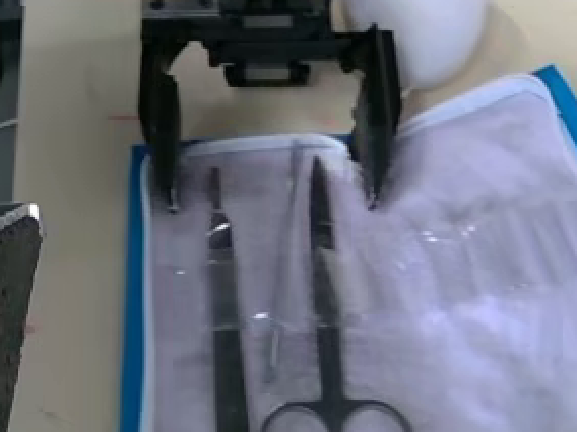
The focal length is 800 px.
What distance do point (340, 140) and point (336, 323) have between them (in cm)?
8.7

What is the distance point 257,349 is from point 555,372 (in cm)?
9.0

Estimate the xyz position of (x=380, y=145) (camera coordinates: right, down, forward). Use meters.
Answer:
(0.034, -0.027, 0.297)

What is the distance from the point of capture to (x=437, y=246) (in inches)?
10.96

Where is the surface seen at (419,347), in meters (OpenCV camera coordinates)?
(0.040, 0.040, 0.250)

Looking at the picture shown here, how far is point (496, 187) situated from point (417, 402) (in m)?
0.096

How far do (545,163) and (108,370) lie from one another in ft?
0.578

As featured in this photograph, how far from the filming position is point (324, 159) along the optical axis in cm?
30.6

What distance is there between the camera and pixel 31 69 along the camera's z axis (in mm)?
341

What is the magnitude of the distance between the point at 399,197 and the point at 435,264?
0.032 meters

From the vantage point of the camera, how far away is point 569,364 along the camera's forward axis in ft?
0.813

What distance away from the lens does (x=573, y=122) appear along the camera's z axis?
315mm

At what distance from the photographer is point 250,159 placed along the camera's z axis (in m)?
0.303

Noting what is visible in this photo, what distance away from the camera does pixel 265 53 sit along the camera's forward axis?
0.319 metres

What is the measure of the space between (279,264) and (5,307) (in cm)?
18.7

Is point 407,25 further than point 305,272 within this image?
Yes

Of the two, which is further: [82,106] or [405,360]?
[82,106]

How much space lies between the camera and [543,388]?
242mm

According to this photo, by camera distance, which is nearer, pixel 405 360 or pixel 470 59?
pixel 405 360

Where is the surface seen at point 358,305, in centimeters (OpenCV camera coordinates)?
(2.2, 2.8, 26.0)

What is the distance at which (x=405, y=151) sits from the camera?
12.13 inches
